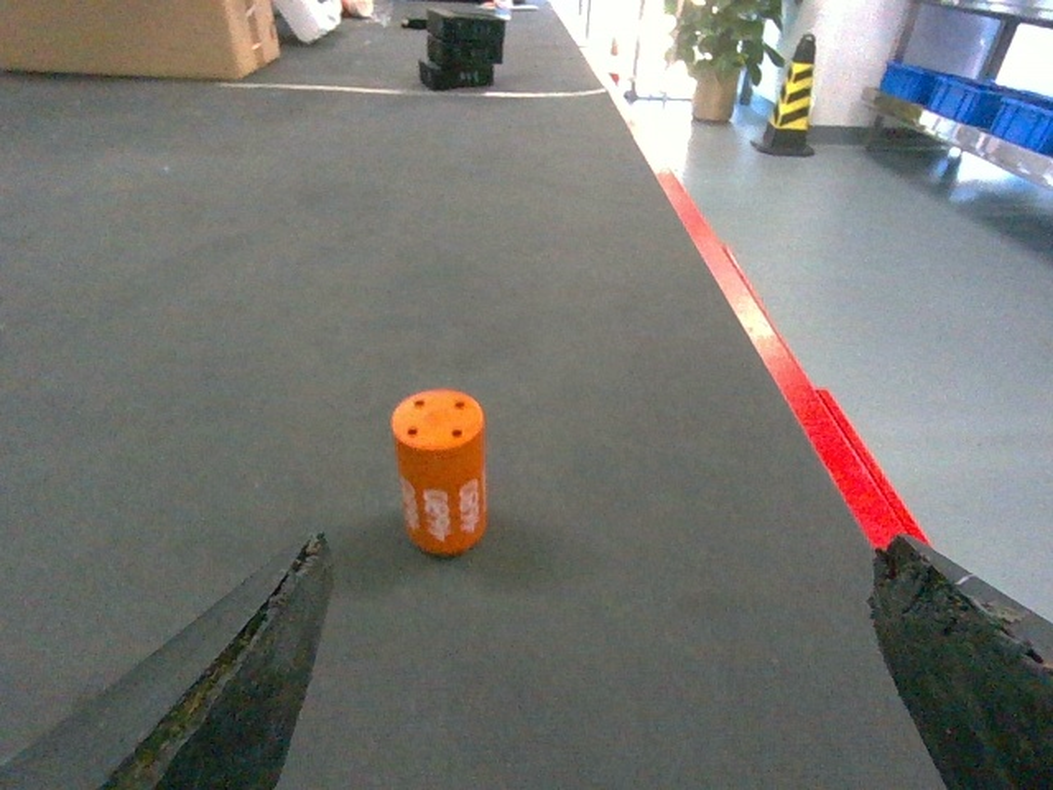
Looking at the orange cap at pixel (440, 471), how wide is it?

4.2 cm

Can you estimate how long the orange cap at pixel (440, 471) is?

8.7 cm

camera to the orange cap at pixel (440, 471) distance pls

30.9 cm

